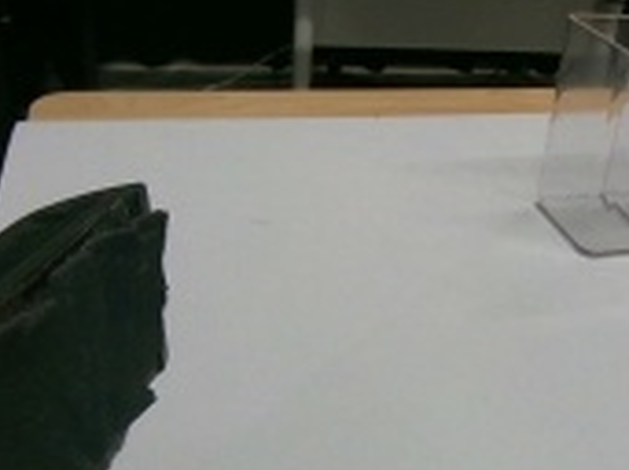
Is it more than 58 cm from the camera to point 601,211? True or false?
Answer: False
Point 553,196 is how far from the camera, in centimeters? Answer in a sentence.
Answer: The camera sees point 553,196 at a depth of 38.8 cm.
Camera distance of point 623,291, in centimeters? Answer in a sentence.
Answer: The camera is separated from point 623,291 by 34.0 cm.
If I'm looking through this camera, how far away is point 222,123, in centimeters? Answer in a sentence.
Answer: Measured from the camera, point 222,123 is 47.7 cm away.
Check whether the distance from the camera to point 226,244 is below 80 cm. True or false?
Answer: True
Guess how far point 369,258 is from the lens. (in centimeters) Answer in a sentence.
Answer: Point 369,258 lies at roughly 35.7 cm from the camera.
